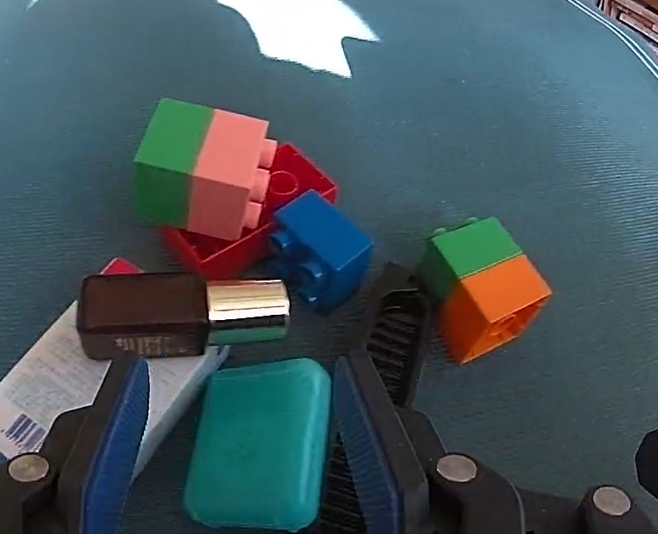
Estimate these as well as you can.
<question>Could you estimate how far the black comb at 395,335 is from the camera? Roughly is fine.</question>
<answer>18 centimeters</answer>
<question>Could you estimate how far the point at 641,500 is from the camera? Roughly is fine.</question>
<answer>17 centimeters</answer>
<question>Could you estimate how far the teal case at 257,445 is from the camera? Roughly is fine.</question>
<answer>14 centimeters</answer>
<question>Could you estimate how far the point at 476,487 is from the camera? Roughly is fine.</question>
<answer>8 centimeters</answer>
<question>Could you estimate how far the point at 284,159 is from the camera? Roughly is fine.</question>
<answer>21 centimeters</answer>
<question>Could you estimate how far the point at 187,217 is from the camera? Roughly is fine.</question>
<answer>18 centimeters</answer>
